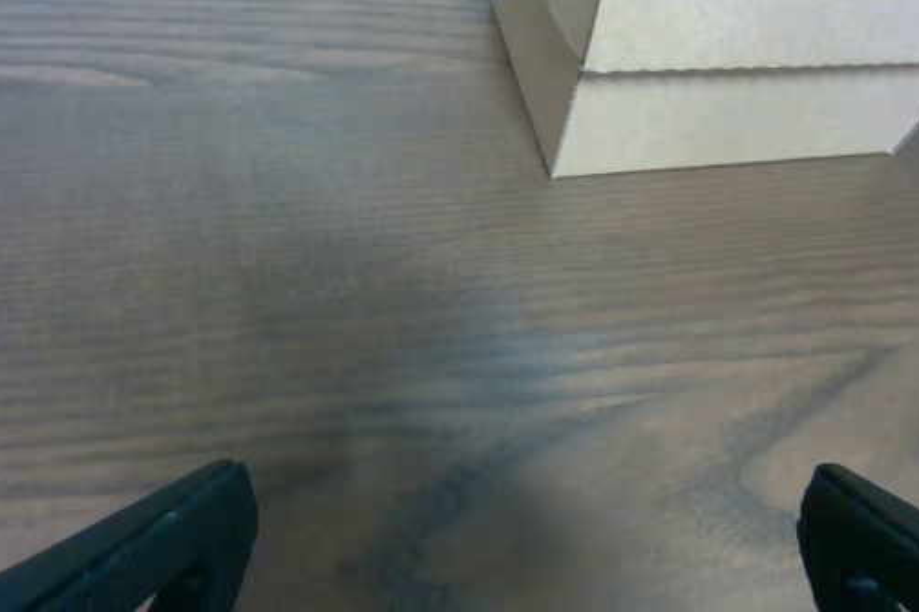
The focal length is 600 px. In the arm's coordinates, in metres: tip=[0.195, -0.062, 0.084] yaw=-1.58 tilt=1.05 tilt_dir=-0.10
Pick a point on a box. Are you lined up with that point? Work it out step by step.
Box: at (698, 57)
Spot straight below the gripper: (469, 575)
Gap right in the image ≈ 0.068 m
Gap up in the image ≈ 0.164 m
Image right, in the arm's axes = (cos(yaw), sin(yaw)) = (cos(-1.58), sin(-1.58)) = (-0.009, -1.000)
Image up, in the arm's axes = (-sin(yaw), cos(yaw)) = (1.000, -0.009)
Move = gap right × image right + gap up × image up = 0.068 × (-0.009, -1.000) + 0.164 × (1.000, -0.009) = (0.163, -0.069) m
New position = tip + move = (0.195, -0.062) + (0.163, -0.069) = (0.358, -0.131) m
Length of the move = √(0.163² + (-0.069)²) = 0.177 m
Lined up (within 0.02 m)? 0.177 ≥ 0.02, so no
